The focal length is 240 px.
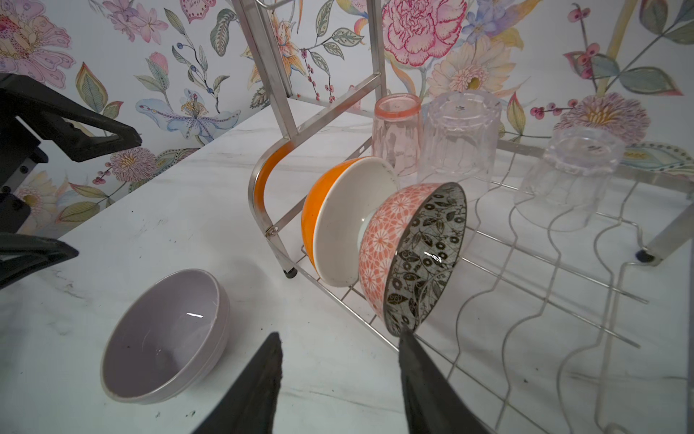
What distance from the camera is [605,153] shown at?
0.198 metres

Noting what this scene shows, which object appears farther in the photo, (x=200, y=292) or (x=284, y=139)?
(x=200, y=292)

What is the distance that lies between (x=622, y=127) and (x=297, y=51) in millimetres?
667

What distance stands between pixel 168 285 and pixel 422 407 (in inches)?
11.55

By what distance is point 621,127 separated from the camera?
13.08 inches

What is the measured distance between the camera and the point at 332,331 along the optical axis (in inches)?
10.37

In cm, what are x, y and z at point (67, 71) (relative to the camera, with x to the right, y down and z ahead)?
(-51.6, -24.0, 46.3)

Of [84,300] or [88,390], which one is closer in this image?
[88,390]

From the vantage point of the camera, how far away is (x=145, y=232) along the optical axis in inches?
17.44

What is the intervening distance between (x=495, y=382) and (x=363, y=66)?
0.562 m

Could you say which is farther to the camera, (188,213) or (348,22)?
(348,22)

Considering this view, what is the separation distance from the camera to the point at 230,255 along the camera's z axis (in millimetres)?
365

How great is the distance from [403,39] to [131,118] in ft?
2.015

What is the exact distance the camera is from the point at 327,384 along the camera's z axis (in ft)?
0.757

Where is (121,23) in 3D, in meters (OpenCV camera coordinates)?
(-0.438, -0.345, 0.491)

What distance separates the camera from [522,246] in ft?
0.920

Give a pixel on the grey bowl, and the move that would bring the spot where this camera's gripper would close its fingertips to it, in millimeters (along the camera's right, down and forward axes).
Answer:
[165, 335], offset (-194, 88, 182)

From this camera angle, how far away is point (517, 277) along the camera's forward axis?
260mm

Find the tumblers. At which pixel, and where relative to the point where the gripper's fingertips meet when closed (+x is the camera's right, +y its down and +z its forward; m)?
(458,138), offset (0.121, -0.112, 0.146)
